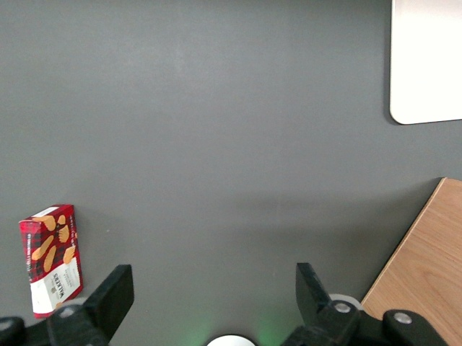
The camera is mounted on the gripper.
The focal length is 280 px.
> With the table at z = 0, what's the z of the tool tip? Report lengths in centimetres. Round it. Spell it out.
Forty-four centimetres
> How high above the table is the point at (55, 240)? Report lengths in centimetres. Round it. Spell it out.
Six centimetres
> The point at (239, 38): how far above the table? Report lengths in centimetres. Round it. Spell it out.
Zero centimetres
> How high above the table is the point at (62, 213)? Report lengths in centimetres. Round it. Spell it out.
Three centimetres
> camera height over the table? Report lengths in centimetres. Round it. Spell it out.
Fifty-eight centimetres
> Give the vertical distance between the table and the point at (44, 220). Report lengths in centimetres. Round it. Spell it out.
Eight centimetres
